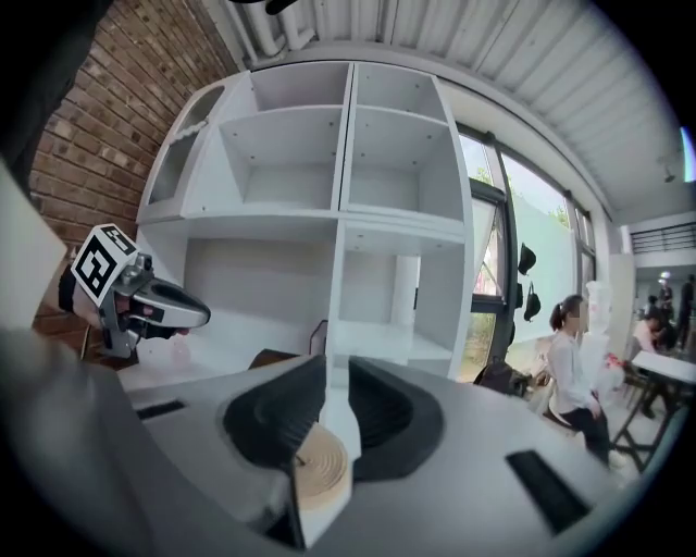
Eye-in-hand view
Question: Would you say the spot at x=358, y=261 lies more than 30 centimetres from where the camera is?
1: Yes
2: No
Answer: 1: Yes

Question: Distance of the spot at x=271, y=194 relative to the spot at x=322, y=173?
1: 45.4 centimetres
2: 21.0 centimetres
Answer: 2: 21.0 centimetres

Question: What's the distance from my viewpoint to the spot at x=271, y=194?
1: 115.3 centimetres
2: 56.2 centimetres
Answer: 2: 56.2 centimetres

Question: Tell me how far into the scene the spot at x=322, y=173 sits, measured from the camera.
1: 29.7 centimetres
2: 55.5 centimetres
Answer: 2: 55.5 centimetres

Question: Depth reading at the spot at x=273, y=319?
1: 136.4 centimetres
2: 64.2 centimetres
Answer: 2: 64.2 centimetres

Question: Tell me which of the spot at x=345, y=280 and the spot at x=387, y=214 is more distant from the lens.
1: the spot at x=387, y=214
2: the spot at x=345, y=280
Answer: 2: the spot at x=345, y=280

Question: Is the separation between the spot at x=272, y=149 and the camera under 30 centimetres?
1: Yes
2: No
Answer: 2: No

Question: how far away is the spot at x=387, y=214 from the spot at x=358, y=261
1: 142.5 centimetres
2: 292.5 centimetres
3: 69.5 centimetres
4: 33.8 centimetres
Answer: 4: 33.8 centimetres

